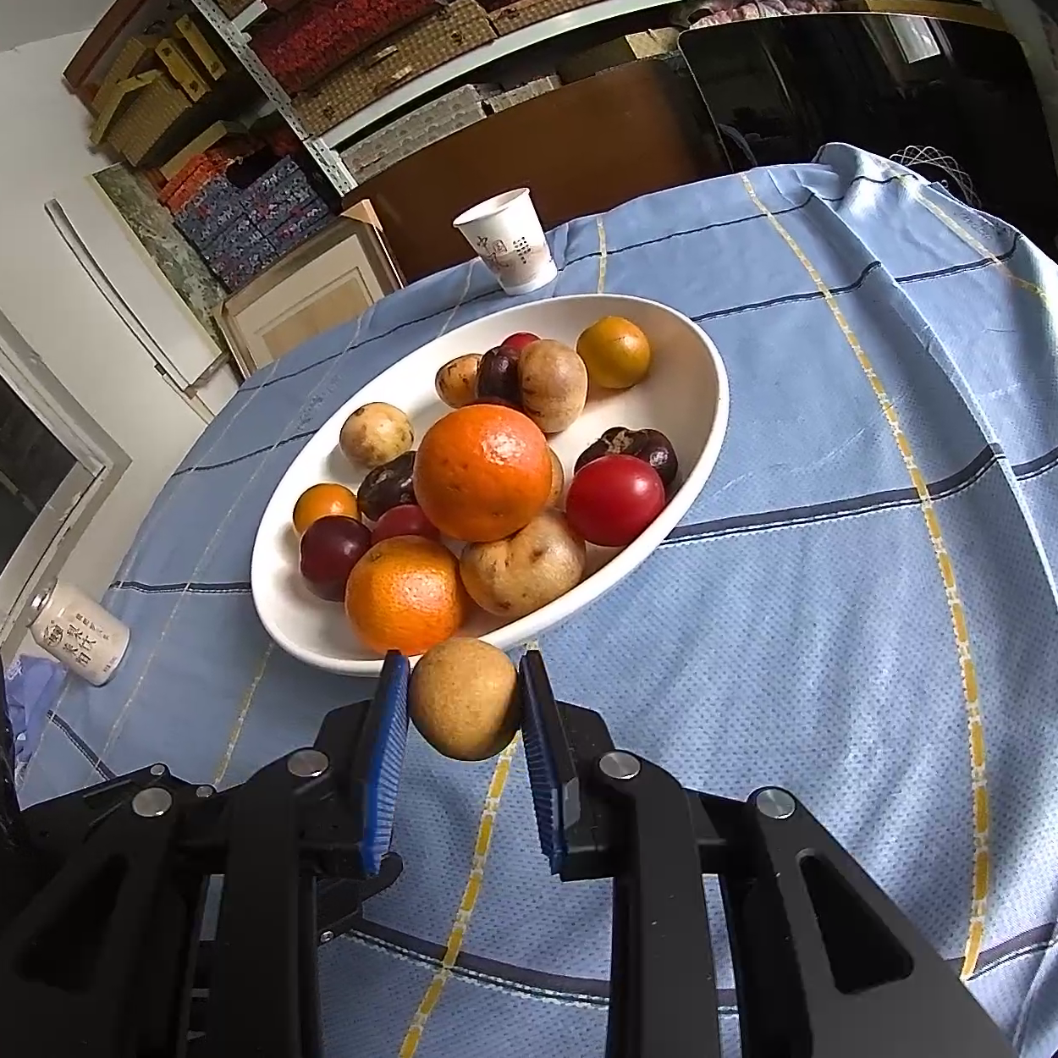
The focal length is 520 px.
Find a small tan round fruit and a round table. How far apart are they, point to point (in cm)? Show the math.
Small tan round fruit: pixel (463, 699), depth ≈ 11.2 cm
Round table: pixel (886, 593), depth ≈ 13.1 cm
Gap in the image plane ≈ 14.2 cm
Depth gap = 13.1 - 11.2 = 1.9 cm
Distance = sqrt(gap in the image plane^2 + depth gap^2) = sqrt(14.2^2 + 1.9^2) = 14.3 cm
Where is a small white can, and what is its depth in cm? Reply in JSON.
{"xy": [79, 636], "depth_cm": 33.8}
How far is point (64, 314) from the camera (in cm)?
106.5
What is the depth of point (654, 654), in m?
0.17
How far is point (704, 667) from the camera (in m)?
0.15
